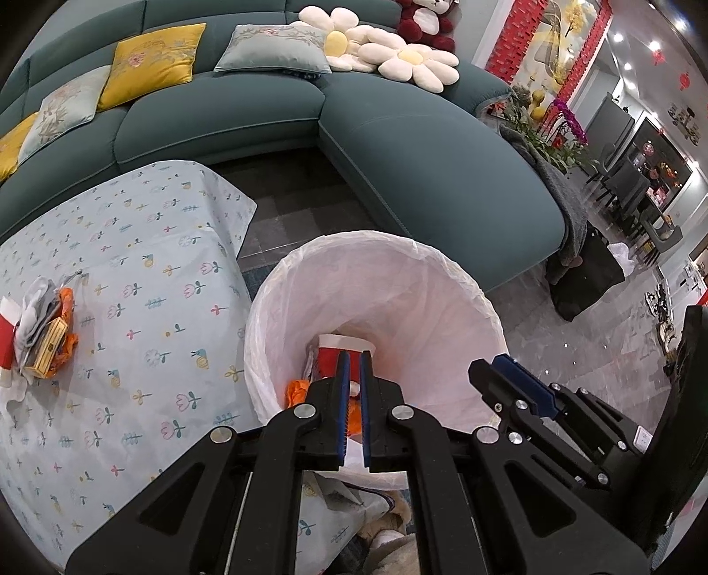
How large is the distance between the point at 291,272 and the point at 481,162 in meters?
0.638

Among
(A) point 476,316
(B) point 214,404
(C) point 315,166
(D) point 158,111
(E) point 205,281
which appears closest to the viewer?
(B) point 214,404

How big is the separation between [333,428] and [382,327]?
0.335 meters

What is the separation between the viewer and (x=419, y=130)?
64.0cm

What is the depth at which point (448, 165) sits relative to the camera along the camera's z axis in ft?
1.865

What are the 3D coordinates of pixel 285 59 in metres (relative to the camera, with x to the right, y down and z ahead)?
(-0.245, -0.801, 0.683)

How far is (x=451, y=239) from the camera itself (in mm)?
496

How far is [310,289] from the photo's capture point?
0.978 feet

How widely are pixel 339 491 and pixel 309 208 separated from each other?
912mm

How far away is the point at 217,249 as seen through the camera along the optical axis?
270 millimetres

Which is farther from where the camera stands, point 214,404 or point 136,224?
point 136,224

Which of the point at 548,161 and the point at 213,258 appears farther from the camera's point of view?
the point at 548,161

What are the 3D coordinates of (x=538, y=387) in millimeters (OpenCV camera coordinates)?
(108, 59, 126)

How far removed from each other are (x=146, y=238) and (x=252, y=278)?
1.651 ft

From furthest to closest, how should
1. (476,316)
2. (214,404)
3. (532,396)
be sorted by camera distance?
(476,316) > (214,404) > (532,396)

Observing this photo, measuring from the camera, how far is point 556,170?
0.726 meters

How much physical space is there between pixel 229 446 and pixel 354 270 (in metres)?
0.264

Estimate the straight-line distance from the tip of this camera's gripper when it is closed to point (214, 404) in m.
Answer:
0.138

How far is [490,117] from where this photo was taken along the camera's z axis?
146.9 centimetres

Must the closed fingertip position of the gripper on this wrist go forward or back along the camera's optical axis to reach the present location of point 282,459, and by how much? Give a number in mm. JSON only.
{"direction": "back", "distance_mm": 73}

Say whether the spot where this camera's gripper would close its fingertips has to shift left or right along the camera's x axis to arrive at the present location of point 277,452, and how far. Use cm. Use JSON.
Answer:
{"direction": "left", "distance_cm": 2.0}

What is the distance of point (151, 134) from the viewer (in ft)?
1.711

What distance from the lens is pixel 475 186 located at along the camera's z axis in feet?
1.805

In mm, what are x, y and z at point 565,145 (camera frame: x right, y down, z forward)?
(1990, -1347, 1732)

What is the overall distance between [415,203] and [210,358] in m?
0.479

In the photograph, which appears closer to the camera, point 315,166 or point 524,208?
point 524,208

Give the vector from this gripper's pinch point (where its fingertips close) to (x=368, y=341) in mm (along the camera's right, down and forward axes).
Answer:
(22, 50, 294)
